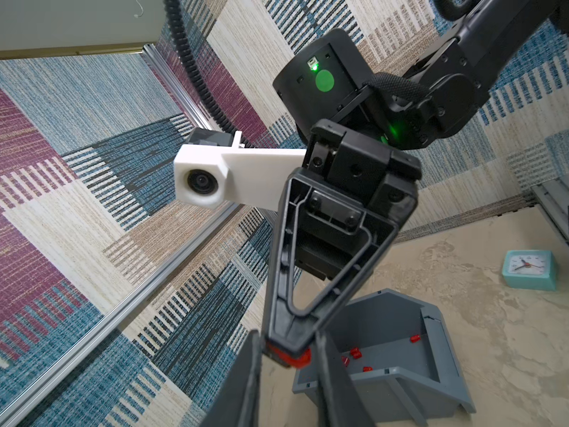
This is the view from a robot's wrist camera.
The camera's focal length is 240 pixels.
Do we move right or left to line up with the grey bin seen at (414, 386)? right
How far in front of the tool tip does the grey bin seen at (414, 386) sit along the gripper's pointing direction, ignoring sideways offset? 12.6 centimetres
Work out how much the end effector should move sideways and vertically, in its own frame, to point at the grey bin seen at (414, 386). right by 17.0 centimetres, down by 26.5 centimetres
